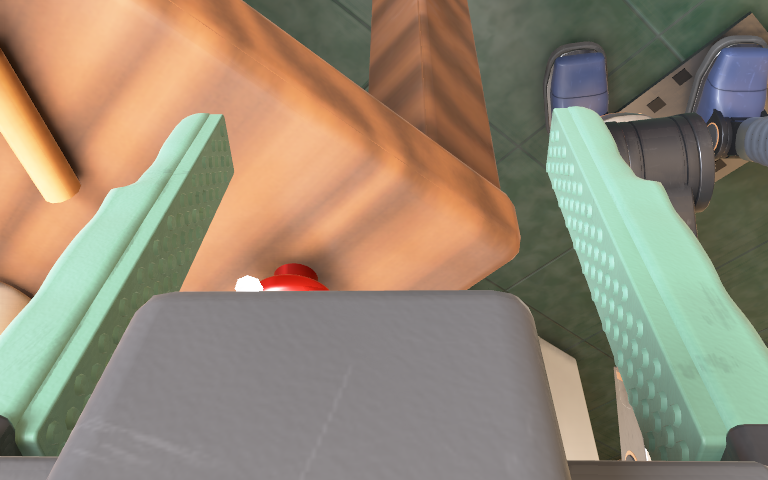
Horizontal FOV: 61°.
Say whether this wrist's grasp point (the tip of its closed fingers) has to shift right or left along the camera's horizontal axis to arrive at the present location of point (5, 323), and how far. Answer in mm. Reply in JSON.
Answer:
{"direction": "left", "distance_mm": 167}

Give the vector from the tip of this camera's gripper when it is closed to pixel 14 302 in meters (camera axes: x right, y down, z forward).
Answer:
(-0.168, 0.053, 0.130)

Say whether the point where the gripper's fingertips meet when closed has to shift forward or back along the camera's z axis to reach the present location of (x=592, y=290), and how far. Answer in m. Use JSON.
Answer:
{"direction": "back", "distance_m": 0.044}

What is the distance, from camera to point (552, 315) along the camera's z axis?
161.0 cm

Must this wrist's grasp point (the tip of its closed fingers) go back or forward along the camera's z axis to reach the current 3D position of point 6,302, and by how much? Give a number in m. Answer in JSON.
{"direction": "forward", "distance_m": 0.127}

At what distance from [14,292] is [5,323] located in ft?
0.054

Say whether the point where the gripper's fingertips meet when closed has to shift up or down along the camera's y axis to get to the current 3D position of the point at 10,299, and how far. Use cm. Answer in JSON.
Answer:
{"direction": "down", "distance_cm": 5.2}

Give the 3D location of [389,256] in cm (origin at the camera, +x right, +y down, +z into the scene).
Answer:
(0.2, 0.7, 28.7)

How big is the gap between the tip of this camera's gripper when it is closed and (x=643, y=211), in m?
0.070

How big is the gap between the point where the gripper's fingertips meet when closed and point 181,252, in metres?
0.061

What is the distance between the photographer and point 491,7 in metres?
1.045

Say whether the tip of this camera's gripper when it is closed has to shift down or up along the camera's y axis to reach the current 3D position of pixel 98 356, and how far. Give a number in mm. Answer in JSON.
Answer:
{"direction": "down", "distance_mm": 42}

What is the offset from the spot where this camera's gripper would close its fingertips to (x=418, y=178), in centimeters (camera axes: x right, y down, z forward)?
(1.3, 0.1, 9.3)

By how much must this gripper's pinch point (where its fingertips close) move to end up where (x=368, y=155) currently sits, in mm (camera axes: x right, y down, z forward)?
(-7, -7, 82)

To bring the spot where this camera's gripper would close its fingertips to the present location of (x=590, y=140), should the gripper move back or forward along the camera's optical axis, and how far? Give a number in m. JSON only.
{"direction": "back", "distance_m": 0.024}

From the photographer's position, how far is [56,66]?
0.221 m

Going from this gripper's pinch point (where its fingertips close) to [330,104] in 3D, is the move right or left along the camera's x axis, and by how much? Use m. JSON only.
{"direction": "left", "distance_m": 0.021}

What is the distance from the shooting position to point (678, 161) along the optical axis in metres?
0.694
